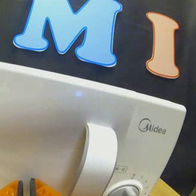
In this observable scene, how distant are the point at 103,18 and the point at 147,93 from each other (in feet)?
1.031

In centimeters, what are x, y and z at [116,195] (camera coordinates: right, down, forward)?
(2.2, 9.1, 14.5)

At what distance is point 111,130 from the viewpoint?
140 mm

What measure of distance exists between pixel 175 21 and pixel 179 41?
0.106 m

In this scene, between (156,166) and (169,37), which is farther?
(169,37)

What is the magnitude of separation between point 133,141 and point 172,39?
0.694m

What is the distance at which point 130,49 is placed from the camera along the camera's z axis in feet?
2.098

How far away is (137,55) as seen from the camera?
646 millimetres

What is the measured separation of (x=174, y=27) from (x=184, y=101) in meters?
0.335

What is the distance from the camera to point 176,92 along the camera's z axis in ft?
2.276

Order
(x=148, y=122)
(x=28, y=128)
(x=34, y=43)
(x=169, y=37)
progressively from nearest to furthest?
(x=28, y=128) < (x=148, y=122) < (x=34, y=43) < (x=169, y=37)

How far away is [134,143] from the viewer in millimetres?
149

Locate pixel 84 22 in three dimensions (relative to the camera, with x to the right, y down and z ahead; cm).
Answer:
(-2.6, -27.9, 59.3)

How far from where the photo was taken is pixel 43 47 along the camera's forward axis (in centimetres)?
55.1

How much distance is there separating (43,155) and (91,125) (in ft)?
0.142

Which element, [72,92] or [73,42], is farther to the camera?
[73,42]

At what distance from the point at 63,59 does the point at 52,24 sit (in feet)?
0.446

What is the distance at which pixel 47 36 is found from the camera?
0.556 meters

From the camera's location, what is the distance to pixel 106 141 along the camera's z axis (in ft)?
0.428

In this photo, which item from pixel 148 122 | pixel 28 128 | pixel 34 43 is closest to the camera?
pixel 28 128

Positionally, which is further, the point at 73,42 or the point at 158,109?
the point at 73,42

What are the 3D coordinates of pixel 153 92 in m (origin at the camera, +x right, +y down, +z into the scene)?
(0.195, -0.024, 0.660)

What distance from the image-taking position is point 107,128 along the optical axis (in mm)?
141
